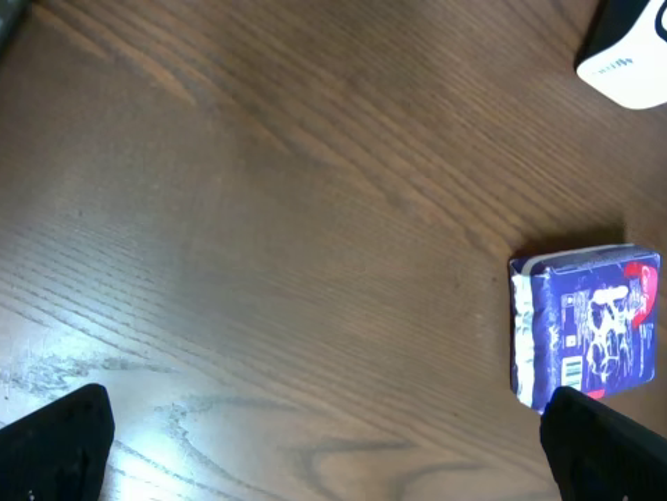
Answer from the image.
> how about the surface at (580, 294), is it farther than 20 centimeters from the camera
yes
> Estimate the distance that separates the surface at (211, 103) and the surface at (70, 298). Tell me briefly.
approx 16.3 centimeters
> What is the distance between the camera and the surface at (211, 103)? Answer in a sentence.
I'd estimate 31.3 centimeters.
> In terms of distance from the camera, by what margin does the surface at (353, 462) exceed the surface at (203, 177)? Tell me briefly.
Looks like 6.9 centimeters.
